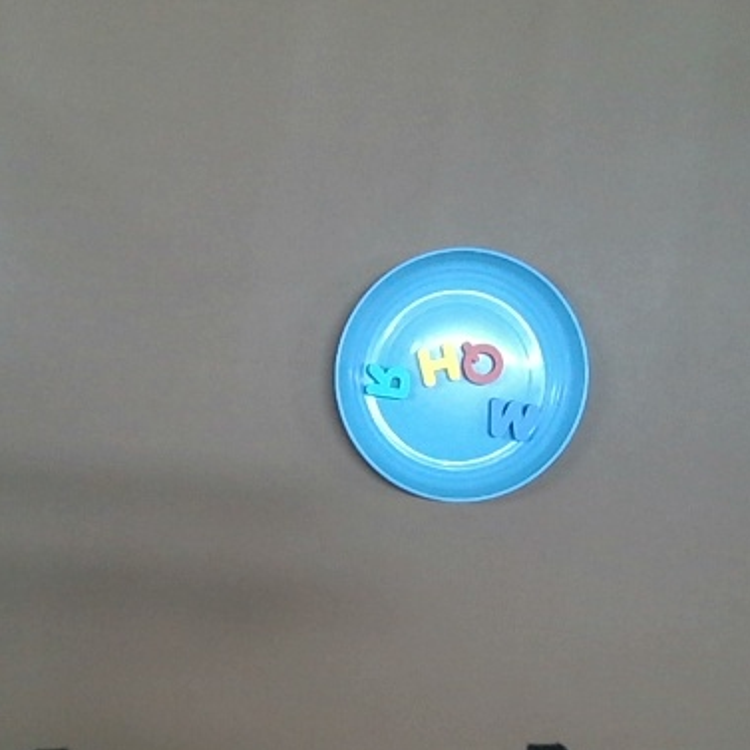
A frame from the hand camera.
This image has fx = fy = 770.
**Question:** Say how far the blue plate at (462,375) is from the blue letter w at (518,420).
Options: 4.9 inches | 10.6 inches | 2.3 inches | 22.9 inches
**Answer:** 2.3 inches

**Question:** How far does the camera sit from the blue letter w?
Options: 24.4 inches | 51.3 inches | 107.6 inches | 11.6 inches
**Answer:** 24.4 inches

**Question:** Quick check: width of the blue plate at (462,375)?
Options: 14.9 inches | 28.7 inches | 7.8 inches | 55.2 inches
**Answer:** 7.8 inches

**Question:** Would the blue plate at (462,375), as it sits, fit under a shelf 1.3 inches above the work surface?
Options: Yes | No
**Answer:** Yes

